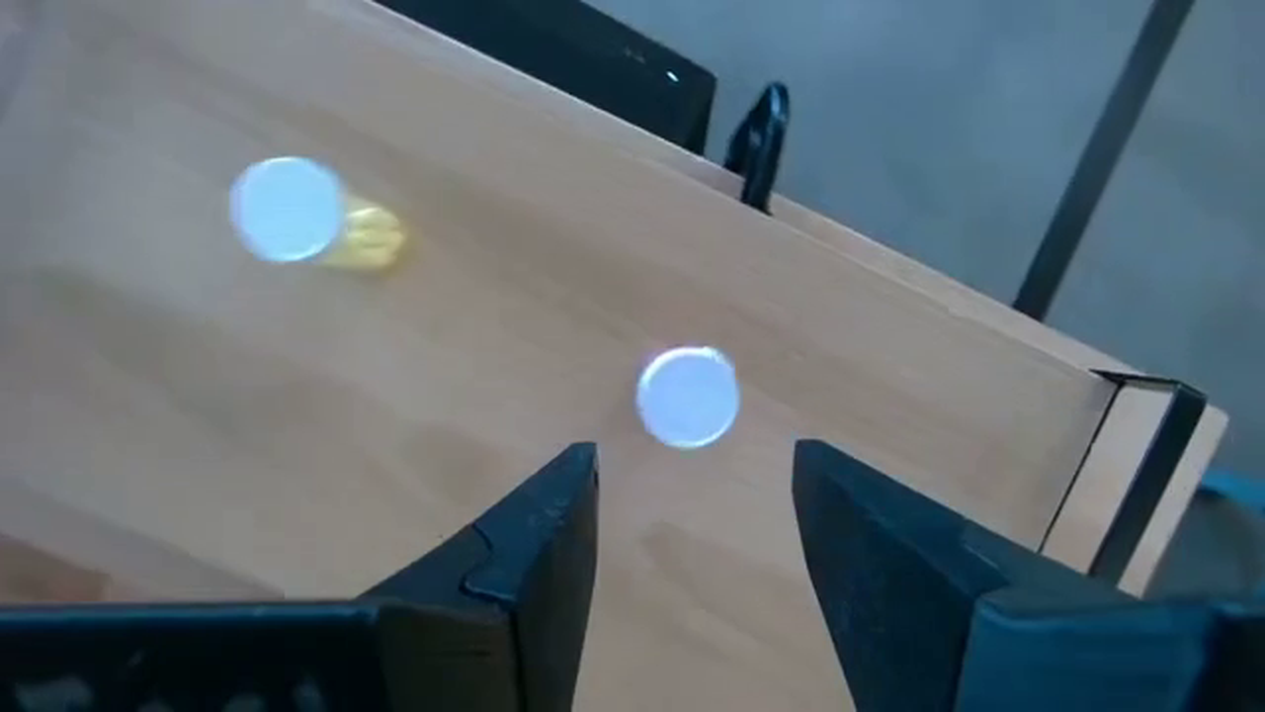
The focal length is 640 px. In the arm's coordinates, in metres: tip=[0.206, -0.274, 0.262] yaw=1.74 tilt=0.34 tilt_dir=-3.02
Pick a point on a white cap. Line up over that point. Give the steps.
White cap: at (686, 386)
Where the gripper would land: (682, 422)
Error right in the picture ≈ 0.001 m
Error up in the picture ≈ 0.009 m
Picture right, in the arm's axes = (cos(yaw), sin(yaw)) = (cos(1.74), sin(1.74)) = (-0.168, 0.986)
Picture up, in the arm's axes = (-sin(yaw), cos(yaw)) = (-0.986, -0.168)
Move = error right × picture right + error up × picture up = 0.001 × (-0.168, 0.986) + 0.009 × (-0.986, -0.168) = (-0.009, -0.001) m
Target = tip + move = (0.206, -0.274) + (-0.009, -0.001) = (0.197, -0.275) m
Distance to move = √((-0.009)² + (-0.001)²) = 0.009 m
Lined up before moving (within 0.02 m)? 0.009 < 0.02, so yes
